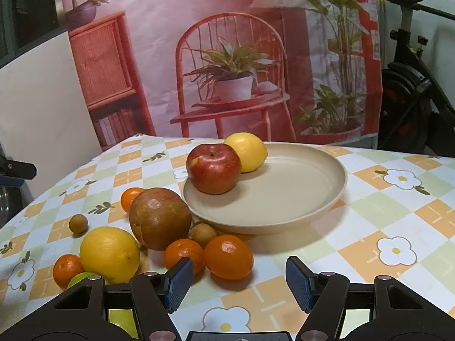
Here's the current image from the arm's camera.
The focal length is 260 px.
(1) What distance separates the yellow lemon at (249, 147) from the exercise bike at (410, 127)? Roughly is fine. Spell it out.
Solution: forty-four inches
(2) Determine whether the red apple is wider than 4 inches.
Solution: no
